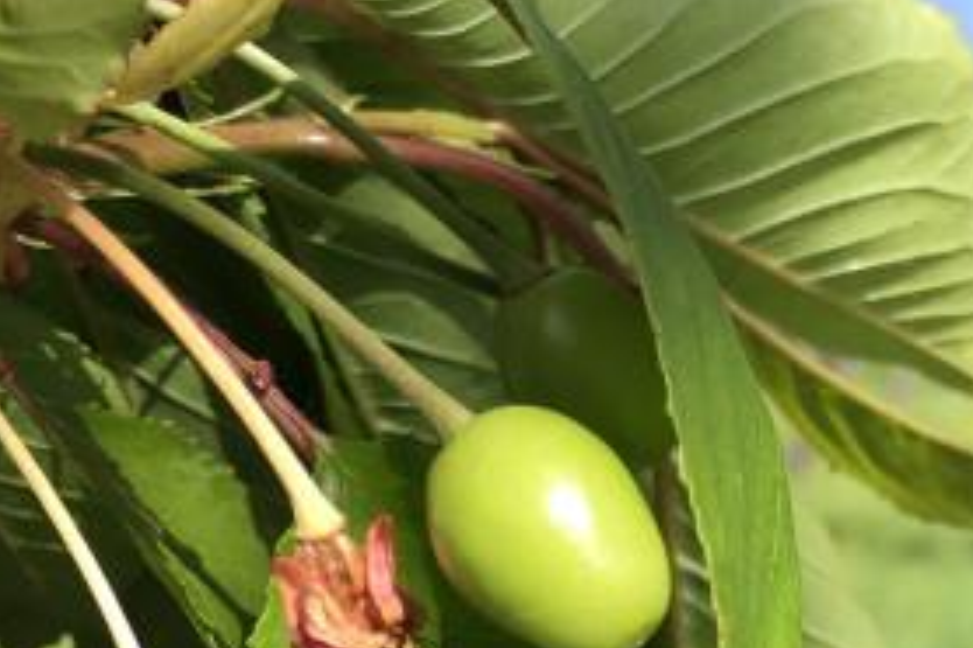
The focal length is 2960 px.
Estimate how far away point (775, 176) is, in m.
0.163
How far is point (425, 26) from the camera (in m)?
0.144
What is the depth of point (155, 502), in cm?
14.1
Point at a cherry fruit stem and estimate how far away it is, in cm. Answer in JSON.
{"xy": [78, 558], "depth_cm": 12.6}
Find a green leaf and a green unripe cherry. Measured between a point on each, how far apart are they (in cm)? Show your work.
Green leaf: pixel (715, 509), depth ≈ 11.3 cm
Green unripe cherry: pixel (551, 534), depth ≈ 12.6 cm
Gap in the image plane ≈ 0.7 cm
Depth gap = 12.6 − 11.3 = 1.3 cm
Total distance = √(gap in the image plane² + depth gap²) = √(0.7² + 1.3²) = 1.5 cm
